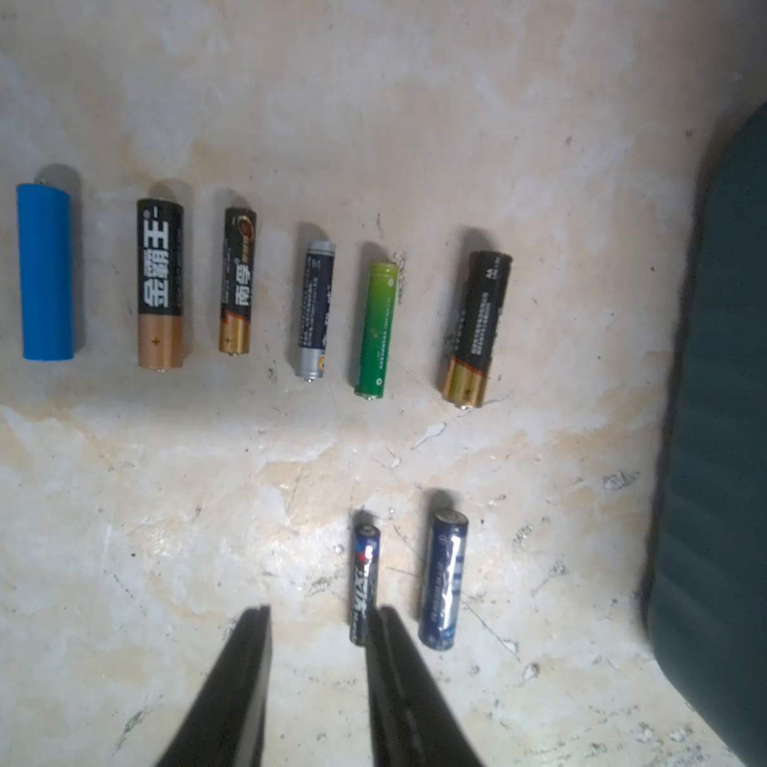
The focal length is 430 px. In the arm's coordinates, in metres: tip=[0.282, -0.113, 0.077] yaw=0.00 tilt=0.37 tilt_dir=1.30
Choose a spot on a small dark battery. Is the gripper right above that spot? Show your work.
Small dark battery: at (364, 534)
Where the gripper would land: (313, 507)
Gap right in the image ≈ 0.018 m
Gap up in the image ≈ -0.008 m
Image right, in the arm's axes = (cos(yaw), sin(yaw)) = (cos(0.00), sin(0.00)) = (1.000, 0.000)
Image up, in the arm's axes = (-sin(yaw), cos(yaw)) = (0.000, 1.000)
Move = gap right * image right + gap up * image up = 0.018 * (1.000, 0.000) + (-0.008) * (0.000, 1.000) = (0.018, -0.008) m
New position = tip + move = (0.282, -0.113) + (0.018, -0.008) = (0.300, -0.121) m
Distance to move = sqrt(0.018^2 + (-0.008)^2) = 0.01970 m
Lined up (within 0.02 m)? 0.01970 < 0.02, so yes
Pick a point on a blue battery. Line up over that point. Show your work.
Blue battery: at (44, 222)
Where the gripper would land: (313, 507)
Gap right in the image ≈ -0.080 m
Gap up in the image ≈ 0.091 m
Image right, in the arm's axes = (cos(yaw), sin(yaw)) = (cos(0.00), sin(0.00)) = (1.000, 0.000)
Image up, in the arm's axes = (-sin(yaw), cos(yaw)) = (0.000, 1.000)
Move = gap right * image right + gap up * image up = -0.080 * (1.000, 0.000) + 0.091 * (0.000, 1.000) = (-0.080, 0.091) m
New position = tip + move = (0.282, -0.113) + (-0.080, 0.091) = (0.202, -0.022) m
Distance to move = sqrt((-0.080)^2 + 0.091^2) = 0.121 m
Lined up to begin with (within 0.02 m)? 0.121 >= 0.02, so no
